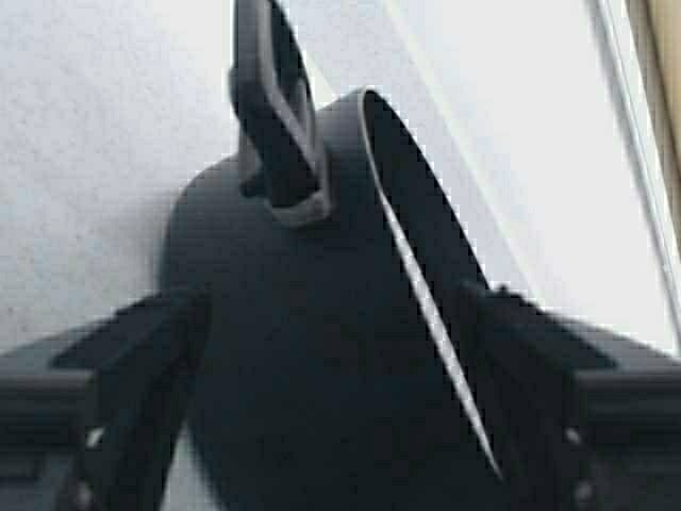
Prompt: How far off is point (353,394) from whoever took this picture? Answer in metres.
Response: Around 0.234 m

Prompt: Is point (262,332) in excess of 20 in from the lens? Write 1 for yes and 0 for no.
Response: 0

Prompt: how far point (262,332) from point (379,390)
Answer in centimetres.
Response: Around 4.5 cm

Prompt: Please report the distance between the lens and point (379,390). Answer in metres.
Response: Around 0.233 m

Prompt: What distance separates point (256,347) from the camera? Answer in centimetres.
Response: Around 24.3 cm

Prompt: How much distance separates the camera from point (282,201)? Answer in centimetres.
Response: Around 22.3 cm

